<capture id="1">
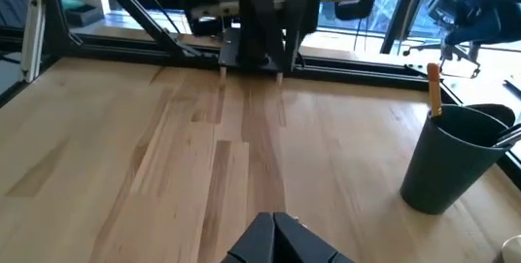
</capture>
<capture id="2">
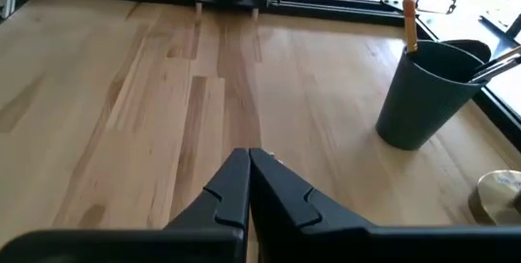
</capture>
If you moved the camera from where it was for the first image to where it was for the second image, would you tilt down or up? Down.
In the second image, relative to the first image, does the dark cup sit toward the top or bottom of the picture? Top.
